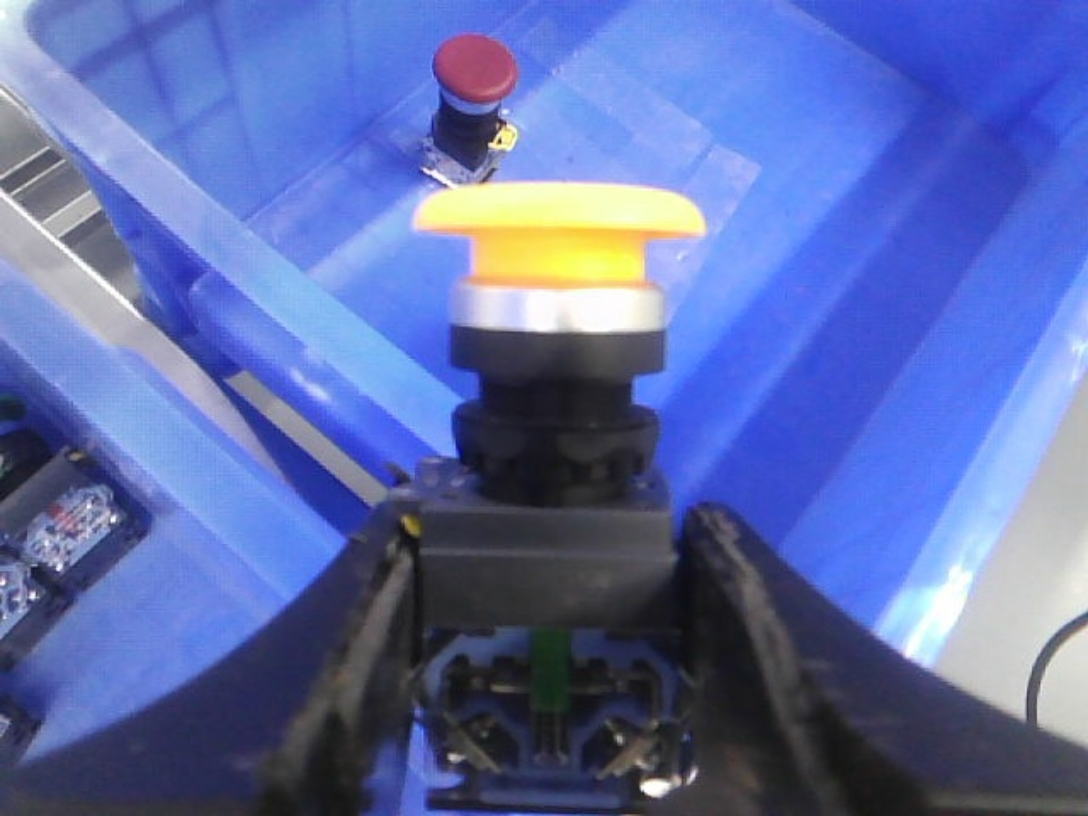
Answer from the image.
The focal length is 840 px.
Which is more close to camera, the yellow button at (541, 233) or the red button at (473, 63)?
the yellow button
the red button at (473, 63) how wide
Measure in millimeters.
about 33 mm
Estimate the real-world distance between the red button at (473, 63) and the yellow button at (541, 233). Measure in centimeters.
about 27.1 cm
